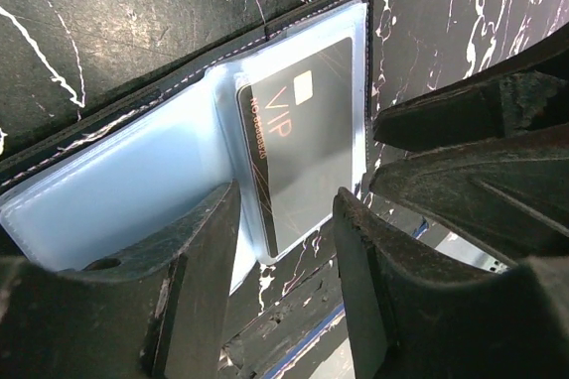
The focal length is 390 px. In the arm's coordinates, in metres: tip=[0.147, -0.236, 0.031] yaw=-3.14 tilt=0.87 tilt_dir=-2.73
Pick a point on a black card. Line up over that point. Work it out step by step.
Black card: at (301, 141)
Spot straight below the gripper: (276, 188)
Gap right in the picture ≈ 0.014 m
Gap up in the picture ≈ 0.015 m
Picture right, in the arm's axes = (cos(yaw), sin(yaw)) = (cos(-3.14), sin(-3.14)) = (-1.000, -0.002)
Picture up, in the arm's axes = (-sin(yaw), cos(yaw)) = (0.002, -1.000)
Move = gap right · picture right + gap up · picture up = 0.014 · (-1.000, -0.002) + 0.015 · (0.002, -1.000) = (-0.014, -0.015) m
Goal = tip + move = (0.147, -0.236) + (-0.014, -0.015) = (0.133, -0.251) m
Distance to move = √((-0.014)² + (-0.015)²) = 0.021 m
Lined up before the move (within 0.02 m)? 0.021 ≥ 0.02, so no
